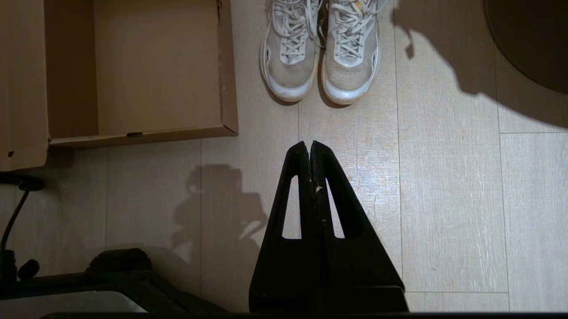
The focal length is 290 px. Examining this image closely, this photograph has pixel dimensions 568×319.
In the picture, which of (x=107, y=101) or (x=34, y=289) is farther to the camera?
(x=107, y=101)

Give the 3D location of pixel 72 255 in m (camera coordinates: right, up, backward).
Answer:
(-0.459, -0.204, -0.604)

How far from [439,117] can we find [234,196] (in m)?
0.453

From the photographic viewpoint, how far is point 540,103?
57.4cm

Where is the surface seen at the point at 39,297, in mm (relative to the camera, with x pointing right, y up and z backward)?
(-295, -163, -336)

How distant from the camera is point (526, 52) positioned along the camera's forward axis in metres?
0.572

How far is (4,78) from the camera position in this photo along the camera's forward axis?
0.574 meters

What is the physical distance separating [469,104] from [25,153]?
86.3 cm

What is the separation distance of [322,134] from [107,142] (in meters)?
0.422

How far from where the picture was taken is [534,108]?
0.575 metres

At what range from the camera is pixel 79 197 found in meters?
0.610

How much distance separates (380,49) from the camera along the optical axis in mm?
591

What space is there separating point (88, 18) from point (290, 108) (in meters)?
0.482

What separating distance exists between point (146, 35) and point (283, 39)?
1.024ft

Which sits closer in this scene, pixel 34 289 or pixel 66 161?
pixel 34 289

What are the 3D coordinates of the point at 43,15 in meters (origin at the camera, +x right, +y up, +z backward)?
(-0.433, 0.259, -0.501)

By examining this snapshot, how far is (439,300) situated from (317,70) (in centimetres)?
52.7

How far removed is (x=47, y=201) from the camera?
613 mm

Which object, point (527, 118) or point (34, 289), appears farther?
point (527, 118)

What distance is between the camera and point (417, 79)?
1.923ft

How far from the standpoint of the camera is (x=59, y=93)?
0.522 metres
